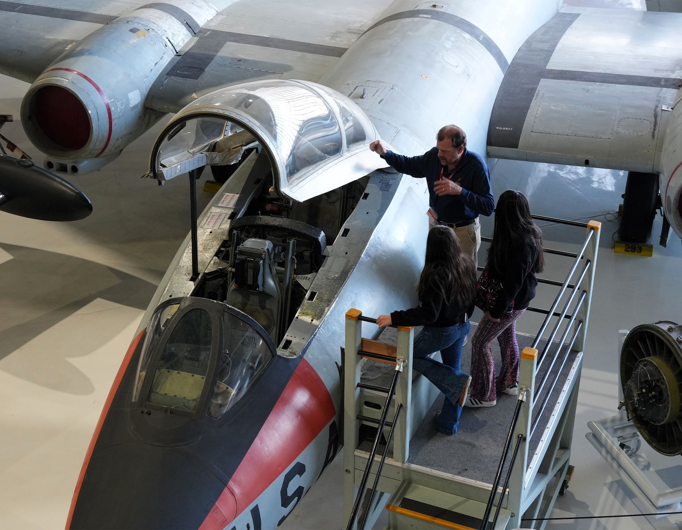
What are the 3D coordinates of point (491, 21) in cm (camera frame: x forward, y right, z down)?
(884, 185, -299)

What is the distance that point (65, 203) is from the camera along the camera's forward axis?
24.0ft

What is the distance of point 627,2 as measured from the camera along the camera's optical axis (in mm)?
20234

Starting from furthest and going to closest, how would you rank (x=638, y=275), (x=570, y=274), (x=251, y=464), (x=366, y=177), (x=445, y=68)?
(x=638, y=275) > (x=445, y=68) > (x=366, y=177) > (x=570, y=274) > (x=251, y=464)

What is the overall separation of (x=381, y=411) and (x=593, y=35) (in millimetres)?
7059

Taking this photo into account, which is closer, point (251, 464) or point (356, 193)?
point (251, 464)

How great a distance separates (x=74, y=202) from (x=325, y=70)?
11.9 ft

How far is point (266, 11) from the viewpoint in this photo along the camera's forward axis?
1068 centimetres

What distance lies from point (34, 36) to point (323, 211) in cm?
605

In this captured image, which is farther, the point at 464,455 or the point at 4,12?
the point at 4,12

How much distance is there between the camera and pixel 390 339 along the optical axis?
17.0ft

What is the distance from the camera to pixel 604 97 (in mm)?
8320

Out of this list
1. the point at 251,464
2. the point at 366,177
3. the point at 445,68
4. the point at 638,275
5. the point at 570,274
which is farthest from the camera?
the point at 638,275

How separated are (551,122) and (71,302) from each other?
611 centimetres

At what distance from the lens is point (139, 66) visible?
29.6 ft

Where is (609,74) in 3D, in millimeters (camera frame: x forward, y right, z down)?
(8656, 3223, -2293)

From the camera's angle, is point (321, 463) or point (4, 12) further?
point (4, 12)

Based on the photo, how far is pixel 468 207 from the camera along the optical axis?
5113mm

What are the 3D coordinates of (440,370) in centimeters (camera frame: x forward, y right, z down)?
(457, 63, 67)

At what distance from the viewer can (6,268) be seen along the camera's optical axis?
9.55m

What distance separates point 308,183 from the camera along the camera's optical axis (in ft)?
15.9

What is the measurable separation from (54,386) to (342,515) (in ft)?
11.2

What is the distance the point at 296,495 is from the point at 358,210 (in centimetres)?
219
